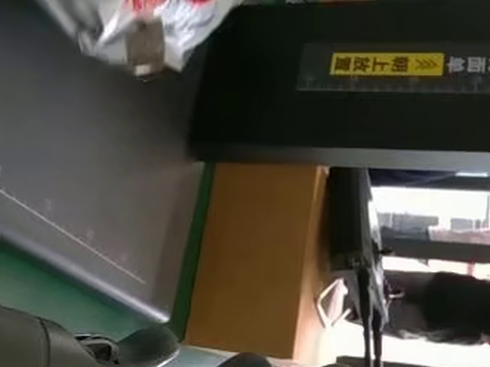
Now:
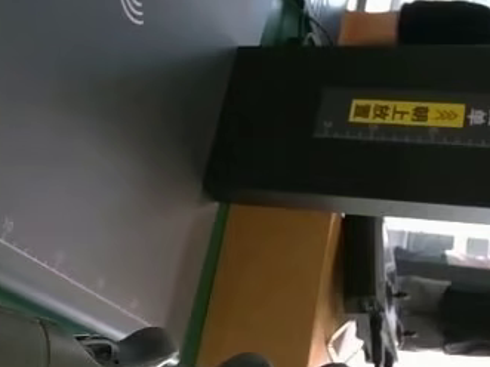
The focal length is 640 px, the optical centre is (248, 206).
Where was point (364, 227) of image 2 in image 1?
[349, 182]
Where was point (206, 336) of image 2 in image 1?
[195, 298]
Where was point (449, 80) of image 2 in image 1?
[426, 31]
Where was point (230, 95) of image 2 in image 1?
[211, 54]
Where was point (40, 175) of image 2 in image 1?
[25, 121]
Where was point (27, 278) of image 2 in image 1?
[16, 225]
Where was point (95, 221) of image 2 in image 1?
[81, 172]
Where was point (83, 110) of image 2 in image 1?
[66, 59]
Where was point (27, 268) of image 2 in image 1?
[15, 214]
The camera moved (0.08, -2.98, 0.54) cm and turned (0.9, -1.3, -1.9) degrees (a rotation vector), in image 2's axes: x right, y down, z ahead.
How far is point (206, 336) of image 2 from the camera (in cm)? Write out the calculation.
Match in image 1: (195, 298)
Lens distortion: small
With the camera's turn undone = (195, 298) rotated by (-0.9, 1.3, 1.9) degrees = (206, 307)
Shift in y = 307 − 336 = -29 px
Pixels from centre = 307 − 206 = 101 px
Depth = (focal length × move down − pixels from centre × move ahead) / shift = (640 × (-2.98) − 101 × 0.54) / (-29) = (-1907.2 − 54.54) / (-29) = -1961.74 / (-29) = 67.6 cm
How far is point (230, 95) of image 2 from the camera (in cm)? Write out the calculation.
Match in image 1: (211, 54)
Lens distortion: small
With the camera's turn undone = (211, 54) rotated by (-0.9, 1.3, 1.9) degrees = (231, 64)
Shift in y = 64 − 95 = -31 px
Pixels from centre = 64 − 206 = -142 px
Depth = (focal length × move down − pixels from centre × move ahead) / shift = (640 × (-2.98) − (-142) × 0.54) / (-31) = (-1907.2 − (-76.68)) / (-31) = -1830.52 / (-31) = 59.0 cm
